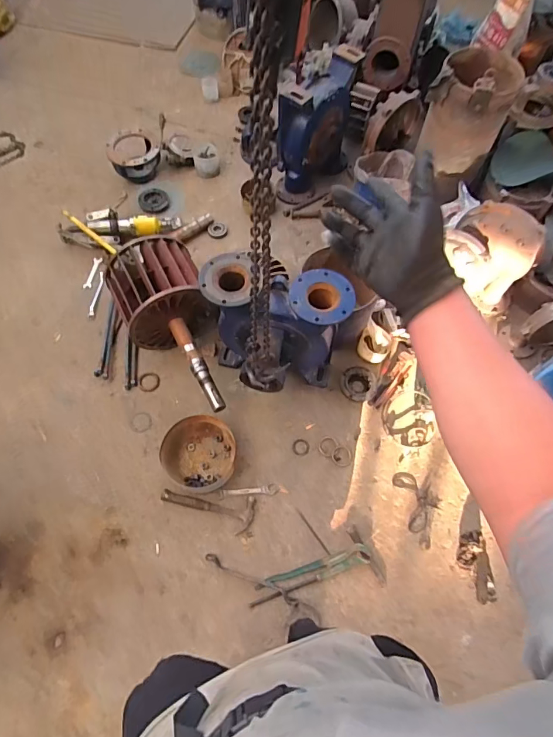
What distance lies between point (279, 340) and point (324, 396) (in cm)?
38.4

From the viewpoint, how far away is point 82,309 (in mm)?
1780

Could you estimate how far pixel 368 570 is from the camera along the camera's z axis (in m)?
1.389

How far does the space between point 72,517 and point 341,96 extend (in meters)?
1.943

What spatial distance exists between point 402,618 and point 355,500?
0.372m

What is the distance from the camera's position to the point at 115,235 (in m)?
1.890

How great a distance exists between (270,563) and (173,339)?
0.845 meters

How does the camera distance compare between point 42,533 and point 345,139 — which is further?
point 345,139

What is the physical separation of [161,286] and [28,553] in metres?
0.964

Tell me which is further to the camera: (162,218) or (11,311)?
(162,218)

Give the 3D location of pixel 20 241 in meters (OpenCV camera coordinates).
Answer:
(-1.126, -0.561, 1.908)

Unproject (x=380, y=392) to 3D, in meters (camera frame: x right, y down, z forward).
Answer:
(0.392, 0.092, 1.634)

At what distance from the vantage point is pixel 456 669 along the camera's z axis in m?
1.281

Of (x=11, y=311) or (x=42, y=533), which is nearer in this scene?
(x=42, y=533)

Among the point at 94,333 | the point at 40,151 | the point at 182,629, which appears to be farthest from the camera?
the point at 40,151

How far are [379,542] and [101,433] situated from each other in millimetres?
1037

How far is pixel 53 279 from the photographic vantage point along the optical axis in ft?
6.039

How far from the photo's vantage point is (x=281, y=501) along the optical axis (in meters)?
1.490

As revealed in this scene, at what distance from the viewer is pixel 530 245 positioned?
60.26 inches

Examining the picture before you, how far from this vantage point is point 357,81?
210.0 centimetres

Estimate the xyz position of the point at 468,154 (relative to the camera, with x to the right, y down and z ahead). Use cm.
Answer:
(79.4, -88.1, 178.9)

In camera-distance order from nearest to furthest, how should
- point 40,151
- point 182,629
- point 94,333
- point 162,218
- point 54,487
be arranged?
point 182,629 < point 54,487 < point 94,333 < point 162,218 < point 40,151

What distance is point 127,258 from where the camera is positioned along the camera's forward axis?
1.563 m
